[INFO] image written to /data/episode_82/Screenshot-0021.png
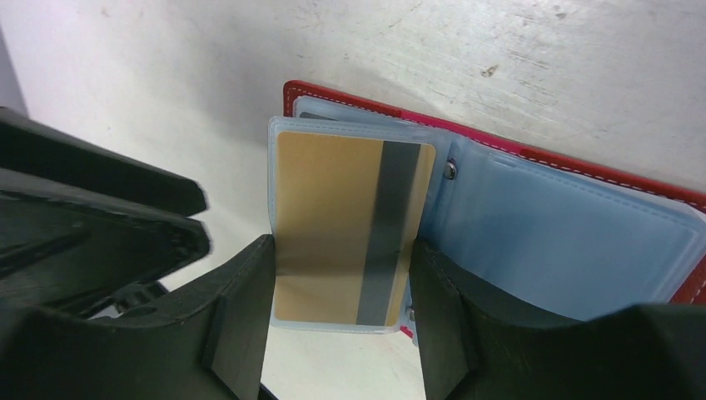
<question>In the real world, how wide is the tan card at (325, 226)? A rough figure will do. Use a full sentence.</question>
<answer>The true width of the tan card at (325, 226) is 54mm.</answer>
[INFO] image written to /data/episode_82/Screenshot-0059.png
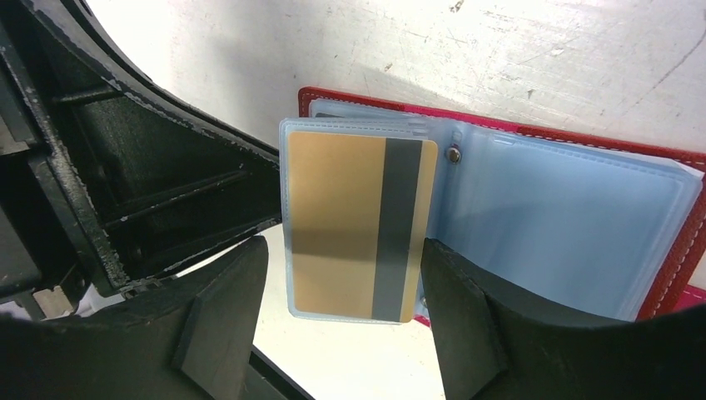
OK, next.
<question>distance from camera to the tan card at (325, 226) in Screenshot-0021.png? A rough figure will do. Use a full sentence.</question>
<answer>Seen from the camera, the tan card at (325, 226) in Screenshot-0021.png lies at a depth of 135mm.</answer>
